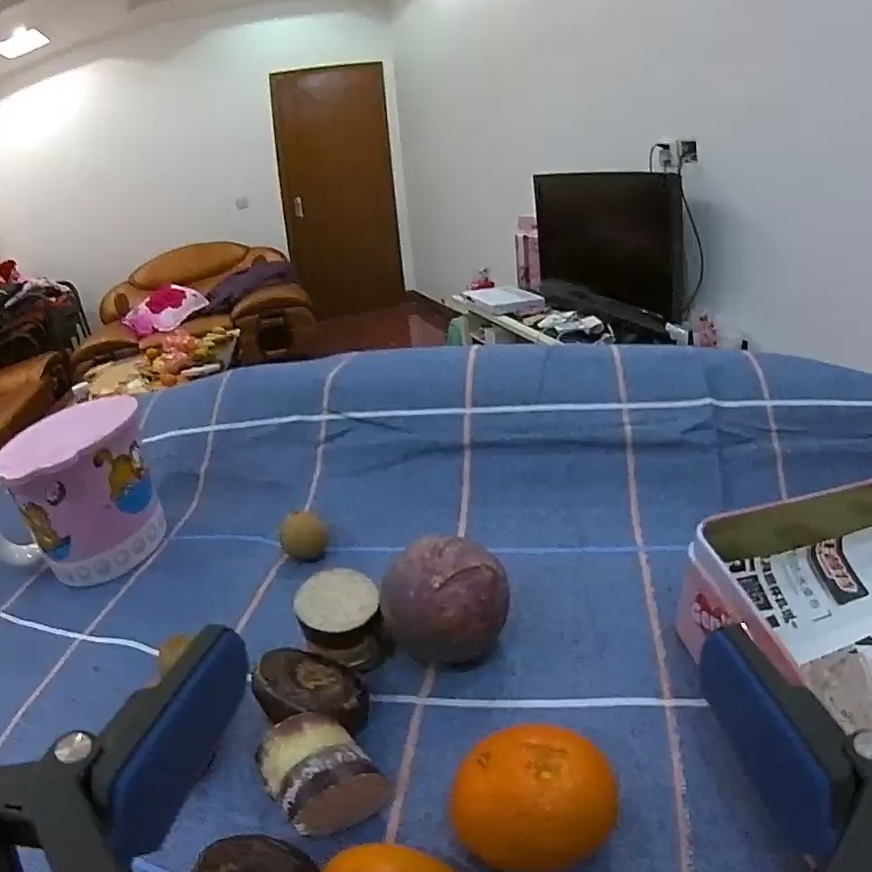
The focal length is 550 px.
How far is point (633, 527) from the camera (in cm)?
26.9
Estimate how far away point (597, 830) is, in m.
0.120
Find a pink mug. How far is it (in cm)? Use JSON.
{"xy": [77, 478], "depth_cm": 23.0}
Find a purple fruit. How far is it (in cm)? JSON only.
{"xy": [444, 591], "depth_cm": 18.2}
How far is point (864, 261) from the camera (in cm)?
94.2
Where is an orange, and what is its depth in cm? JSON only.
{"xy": [533, 792], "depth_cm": 12.2}
